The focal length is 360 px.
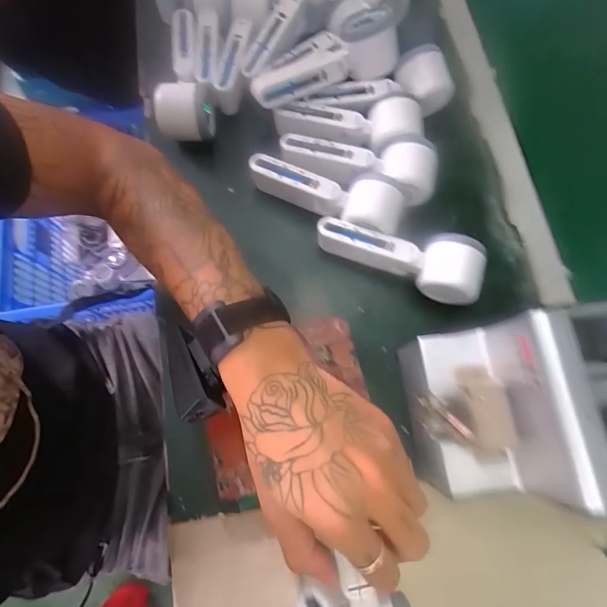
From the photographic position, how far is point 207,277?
0.259 metres

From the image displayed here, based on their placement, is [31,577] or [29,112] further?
[31,577]

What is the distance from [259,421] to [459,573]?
0.322 m

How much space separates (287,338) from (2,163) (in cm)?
22.7

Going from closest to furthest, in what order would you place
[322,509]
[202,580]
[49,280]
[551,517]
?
[322,509]
[202,580]
[551,517]
[49,280]

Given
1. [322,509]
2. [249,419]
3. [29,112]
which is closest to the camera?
[322,509]

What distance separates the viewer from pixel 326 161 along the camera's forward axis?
1.290 feet

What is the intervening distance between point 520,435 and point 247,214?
36.7cm

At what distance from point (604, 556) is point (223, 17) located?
685mm

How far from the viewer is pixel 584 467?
0.222 meters

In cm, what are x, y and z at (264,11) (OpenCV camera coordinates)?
(-4.6, -34.7, 43.3)

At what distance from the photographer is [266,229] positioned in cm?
46.1

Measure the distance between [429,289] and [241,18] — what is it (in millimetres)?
378

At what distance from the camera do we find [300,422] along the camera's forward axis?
0.214m

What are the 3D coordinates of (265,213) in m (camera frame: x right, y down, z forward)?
(-0.047, -0.112, 0.452)

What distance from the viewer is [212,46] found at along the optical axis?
0.423 metres

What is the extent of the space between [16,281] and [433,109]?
83.4 centimetres

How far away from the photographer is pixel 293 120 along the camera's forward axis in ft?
1.337

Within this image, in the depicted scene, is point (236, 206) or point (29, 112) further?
point (236, 206)

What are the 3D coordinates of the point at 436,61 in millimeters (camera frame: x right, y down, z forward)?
(148, -269, 406)

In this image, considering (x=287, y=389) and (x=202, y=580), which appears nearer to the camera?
(x=287, y=389)

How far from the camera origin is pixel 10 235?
0.750m

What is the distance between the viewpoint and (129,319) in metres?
0.556
